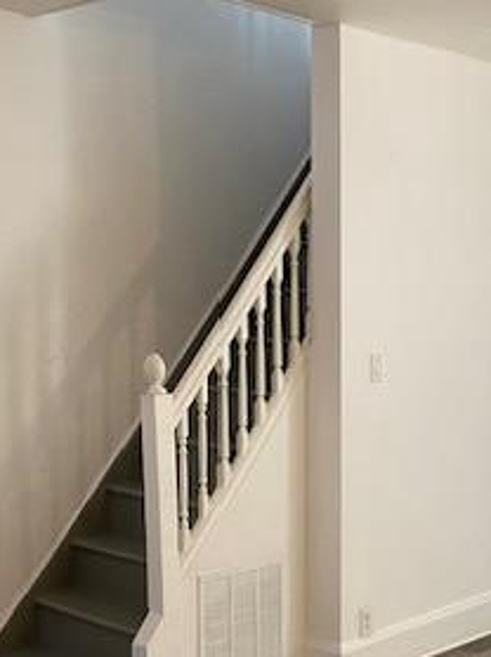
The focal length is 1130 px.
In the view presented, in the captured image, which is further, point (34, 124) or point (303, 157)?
point (303, 157)

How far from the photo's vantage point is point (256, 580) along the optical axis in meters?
4.69

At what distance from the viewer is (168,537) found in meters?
4.32

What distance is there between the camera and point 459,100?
211 inches

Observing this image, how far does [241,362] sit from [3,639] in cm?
157

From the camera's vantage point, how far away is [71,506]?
510 centimetres

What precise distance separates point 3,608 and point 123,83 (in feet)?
7.86

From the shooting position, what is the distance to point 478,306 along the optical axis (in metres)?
5.53

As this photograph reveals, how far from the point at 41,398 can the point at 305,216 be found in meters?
1.39

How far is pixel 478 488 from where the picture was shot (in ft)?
18.3

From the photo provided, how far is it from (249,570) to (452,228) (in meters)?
1.89

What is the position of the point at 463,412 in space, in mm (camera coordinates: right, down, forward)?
(1068, 408, 5463)

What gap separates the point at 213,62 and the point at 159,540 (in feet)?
8.60

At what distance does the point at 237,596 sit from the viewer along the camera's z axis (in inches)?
181

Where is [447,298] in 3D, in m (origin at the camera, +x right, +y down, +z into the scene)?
(0.95, -0.14, 5.34)

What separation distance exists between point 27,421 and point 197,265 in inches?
51.2

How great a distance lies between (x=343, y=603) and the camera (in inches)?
189

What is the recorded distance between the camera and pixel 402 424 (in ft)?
16.8

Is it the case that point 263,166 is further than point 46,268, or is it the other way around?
point 263,166

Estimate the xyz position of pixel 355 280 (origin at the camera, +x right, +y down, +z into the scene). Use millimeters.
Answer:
(469, -200, 4853)

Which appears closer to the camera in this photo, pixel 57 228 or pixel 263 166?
pixel 57 228
